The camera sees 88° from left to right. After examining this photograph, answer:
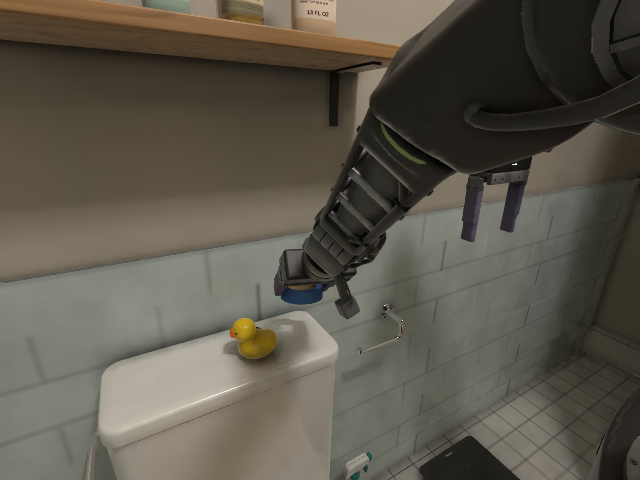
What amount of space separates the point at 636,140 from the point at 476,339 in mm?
1162

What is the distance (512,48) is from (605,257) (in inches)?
82.89

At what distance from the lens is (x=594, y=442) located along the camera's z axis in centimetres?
137.4

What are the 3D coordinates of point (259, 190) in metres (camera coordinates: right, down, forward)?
(-0.124, -0.101, 0.680)

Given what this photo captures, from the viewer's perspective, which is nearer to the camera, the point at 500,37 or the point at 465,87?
the point at 500,37

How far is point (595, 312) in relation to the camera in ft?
6.078

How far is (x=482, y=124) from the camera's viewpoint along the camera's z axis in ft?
0.422

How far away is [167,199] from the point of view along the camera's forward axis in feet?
1.968

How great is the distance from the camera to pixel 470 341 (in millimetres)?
1274

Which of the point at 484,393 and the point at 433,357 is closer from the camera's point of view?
the point at 433,357

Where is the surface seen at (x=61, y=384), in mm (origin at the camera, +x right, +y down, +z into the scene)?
(-466, 261, 599)

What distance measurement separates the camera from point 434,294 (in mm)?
1069

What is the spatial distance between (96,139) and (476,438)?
1.651m

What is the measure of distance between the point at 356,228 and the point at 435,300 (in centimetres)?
85.4

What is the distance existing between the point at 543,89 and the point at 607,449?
444 mm

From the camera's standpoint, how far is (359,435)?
3.614 feet

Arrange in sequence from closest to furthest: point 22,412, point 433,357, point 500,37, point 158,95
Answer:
point 500,37 → point 158,95 → point 22,412 → point 433,357

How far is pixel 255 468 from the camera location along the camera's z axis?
0.651 metres

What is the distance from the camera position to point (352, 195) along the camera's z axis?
289mm

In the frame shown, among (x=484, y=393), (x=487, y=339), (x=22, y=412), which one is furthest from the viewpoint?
(x=484, y=393)

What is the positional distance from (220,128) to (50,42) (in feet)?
0.821

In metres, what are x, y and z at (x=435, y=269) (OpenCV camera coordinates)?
(0.359, 0.092, 1.032)
